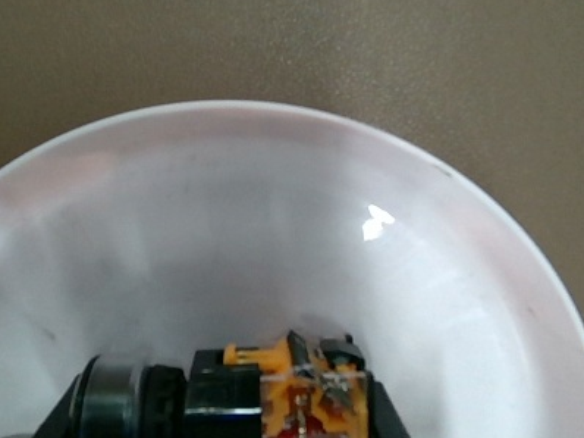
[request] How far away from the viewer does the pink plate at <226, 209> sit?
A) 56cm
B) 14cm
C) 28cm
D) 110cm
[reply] B
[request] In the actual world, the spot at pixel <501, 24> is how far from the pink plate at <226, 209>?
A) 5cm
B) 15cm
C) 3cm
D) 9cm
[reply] D
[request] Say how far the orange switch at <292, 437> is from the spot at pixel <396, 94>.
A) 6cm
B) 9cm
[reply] B
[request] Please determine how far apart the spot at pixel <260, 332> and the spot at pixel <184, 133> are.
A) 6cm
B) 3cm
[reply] A
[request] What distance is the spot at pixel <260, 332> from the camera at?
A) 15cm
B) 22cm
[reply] A
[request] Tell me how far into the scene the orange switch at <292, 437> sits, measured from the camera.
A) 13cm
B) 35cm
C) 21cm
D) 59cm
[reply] A
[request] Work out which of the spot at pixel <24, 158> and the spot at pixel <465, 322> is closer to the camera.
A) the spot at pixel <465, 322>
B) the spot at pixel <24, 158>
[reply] B
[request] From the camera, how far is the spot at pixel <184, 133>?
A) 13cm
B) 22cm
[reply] A
